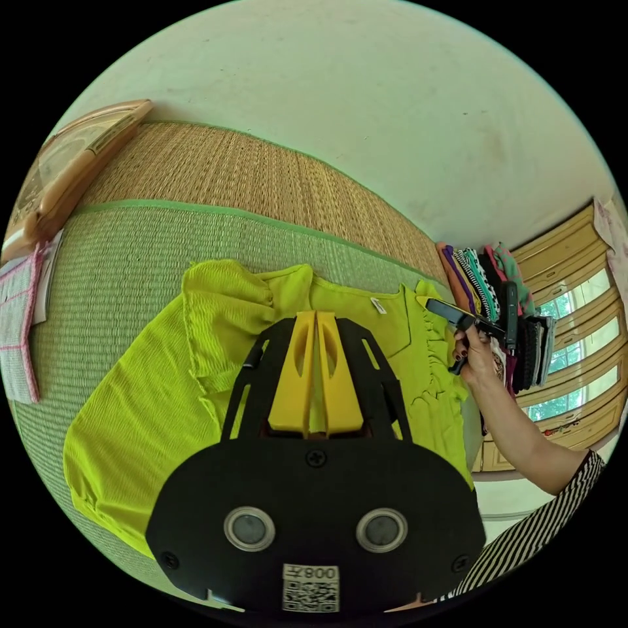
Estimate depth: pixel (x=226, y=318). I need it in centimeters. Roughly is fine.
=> Around 14 centimeters.
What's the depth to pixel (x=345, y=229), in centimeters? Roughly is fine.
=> Around 34 centimeters.
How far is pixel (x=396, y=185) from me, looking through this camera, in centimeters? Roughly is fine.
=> Around 48 centimeters.
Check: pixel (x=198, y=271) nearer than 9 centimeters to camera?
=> No.
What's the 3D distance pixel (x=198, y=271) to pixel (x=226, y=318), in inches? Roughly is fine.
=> Around 2 inches.
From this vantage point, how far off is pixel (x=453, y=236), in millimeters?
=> Around 763 millimeters.
